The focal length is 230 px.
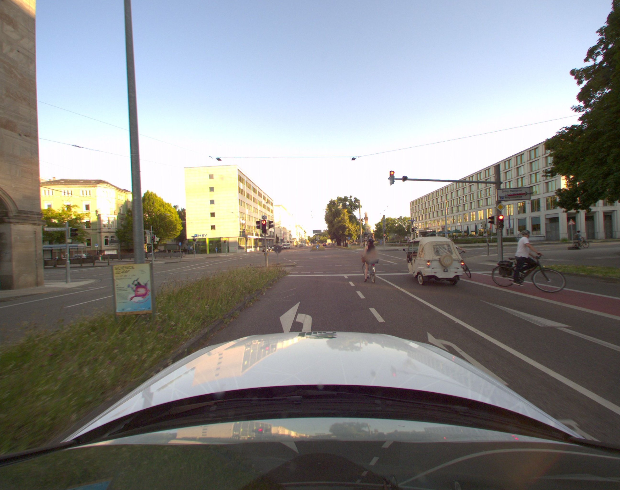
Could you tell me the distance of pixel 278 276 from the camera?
33.9 ft

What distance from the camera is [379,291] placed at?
290 inches

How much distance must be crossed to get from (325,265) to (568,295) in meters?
12.2

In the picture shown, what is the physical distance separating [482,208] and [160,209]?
92.8 metres

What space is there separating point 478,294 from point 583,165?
11.6 m

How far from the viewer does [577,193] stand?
14.4 metres

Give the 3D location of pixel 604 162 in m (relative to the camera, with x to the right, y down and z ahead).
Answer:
(14.19, -3.93, 11.36)

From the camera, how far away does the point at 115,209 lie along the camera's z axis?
2147 inches

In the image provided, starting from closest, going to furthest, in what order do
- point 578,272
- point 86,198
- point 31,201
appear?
1. point 578,272
2. point 31,201
3. point 86,198

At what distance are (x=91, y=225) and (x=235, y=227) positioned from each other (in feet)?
98.1

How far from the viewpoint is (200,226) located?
2388 inches

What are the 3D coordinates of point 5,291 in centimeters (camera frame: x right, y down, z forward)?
(-1427, 220, 1072)

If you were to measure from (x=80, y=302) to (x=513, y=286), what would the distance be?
14691 millimetres

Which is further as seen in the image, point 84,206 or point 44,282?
point 84,206

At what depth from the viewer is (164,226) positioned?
5440cm

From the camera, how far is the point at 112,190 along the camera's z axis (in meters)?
53.6

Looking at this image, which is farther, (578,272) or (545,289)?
(578,272)

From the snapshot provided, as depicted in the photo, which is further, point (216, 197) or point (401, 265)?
point (216, 197)

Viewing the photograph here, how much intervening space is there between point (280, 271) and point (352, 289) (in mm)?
5211

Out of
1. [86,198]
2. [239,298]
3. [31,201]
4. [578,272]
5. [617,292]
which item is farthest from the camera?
[86,198]

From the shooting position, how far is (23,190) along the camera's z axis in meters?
11.6

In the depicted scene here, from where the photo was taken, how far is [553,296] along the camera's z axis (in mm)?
6320

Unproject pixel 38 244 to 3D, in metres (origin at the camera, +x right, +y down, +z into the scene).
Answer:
(-14.36, 0.04, 12.08)
